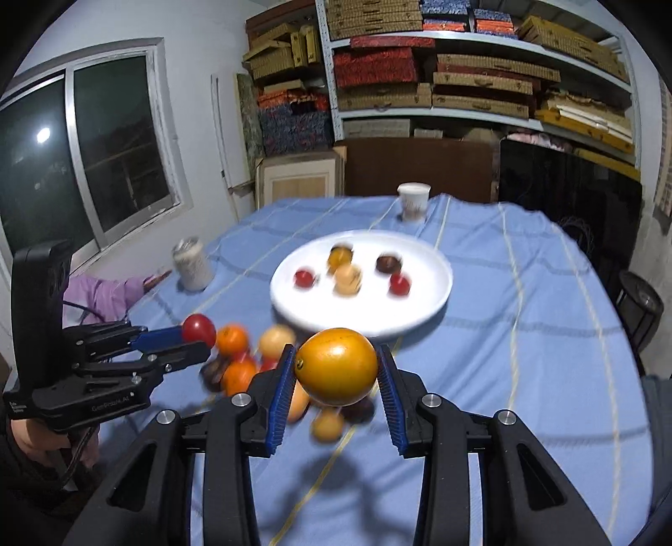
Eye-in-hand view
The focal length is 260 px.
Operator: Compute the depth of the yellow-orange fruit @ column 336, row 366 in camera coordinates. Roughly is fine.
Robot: Looks like 10 cm.
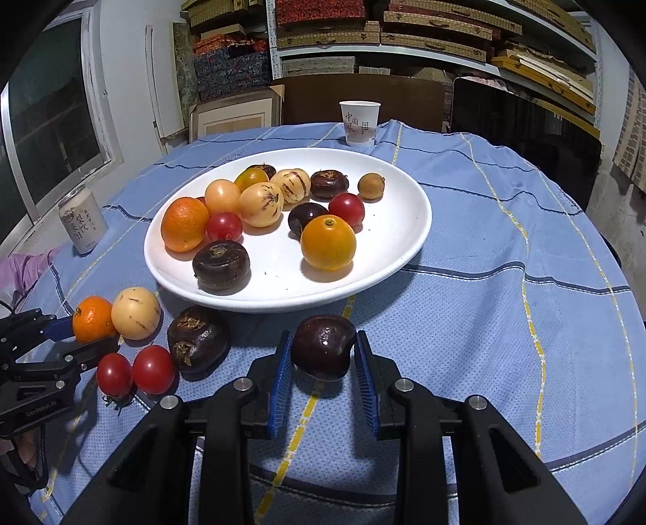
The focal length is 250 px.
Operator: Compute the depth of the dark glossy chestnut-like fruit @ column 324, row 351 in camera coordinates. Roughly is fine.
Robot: Looks like 11 cm.
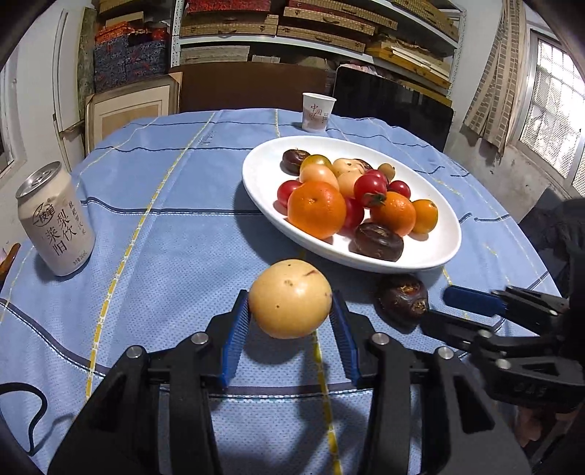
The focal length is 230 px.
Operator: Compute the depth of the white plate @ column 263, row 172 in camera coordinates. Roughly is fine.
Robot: Looks like 24 cm.
